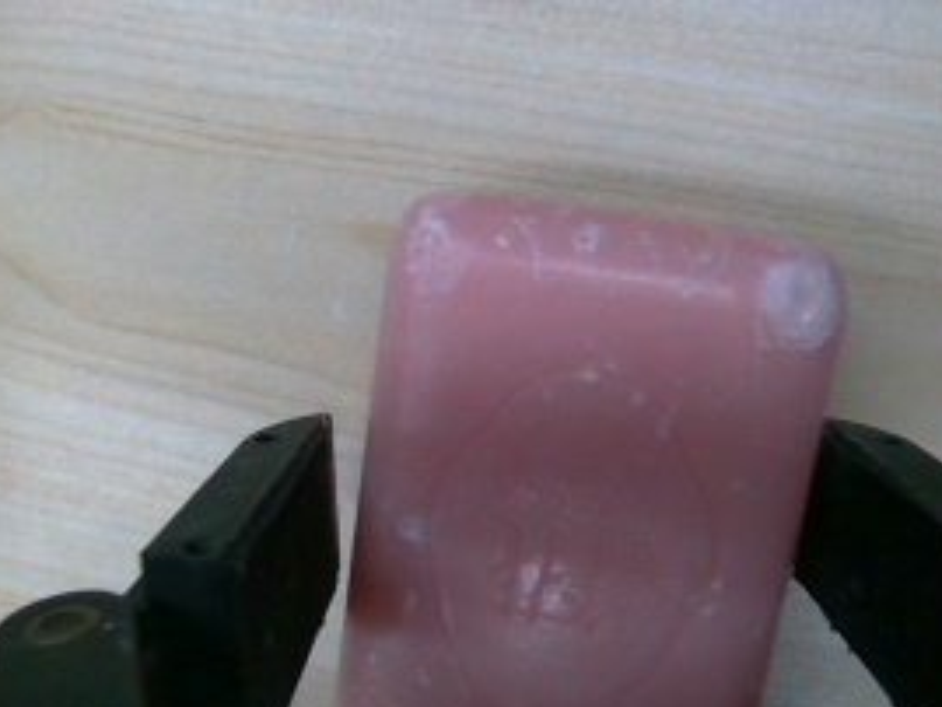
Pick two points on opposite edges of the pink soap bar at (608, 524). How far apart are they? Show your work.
Actual span ≈ 4.4 cm
Edges: (361, 489), (791, 550)
Apparent span = √((791 − 361)² + (550 − 489)²) = 434 px
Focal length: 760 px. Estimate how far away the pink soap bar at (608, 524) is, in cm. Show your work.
Distance = focal length × actual span ÷ apparent span = 760 × 4.4 ÷ 434 = 7.7 cm
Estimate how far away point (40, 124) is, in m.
0.118
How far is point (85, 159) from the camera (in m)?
0.118
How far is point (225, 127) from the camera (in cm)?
11.4
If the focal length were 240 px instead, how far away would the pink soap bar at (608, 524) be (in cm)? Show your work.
Distance = focal length × actual span ÷ apparent span = 240 × 4.4 ÷ 434 = 2.4 cm
